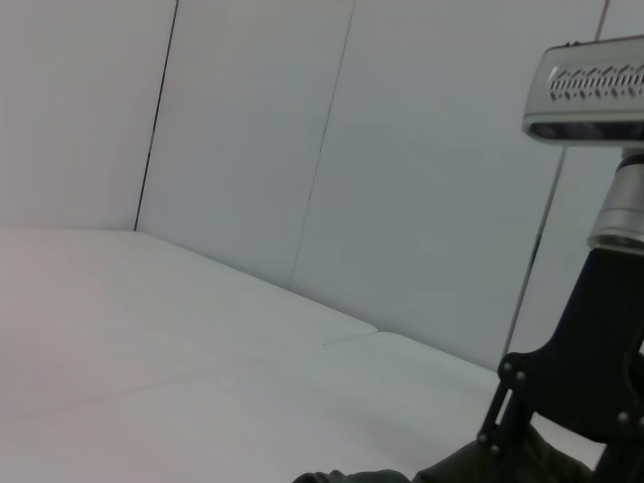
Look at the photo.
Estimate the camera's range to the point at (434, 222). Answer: 35.5 inches.
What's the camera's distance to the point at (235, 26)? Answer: Roughly 42.5 inches from the viewpoint.
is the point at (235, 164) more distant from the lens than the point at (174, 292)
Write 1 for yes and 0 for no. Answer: 1
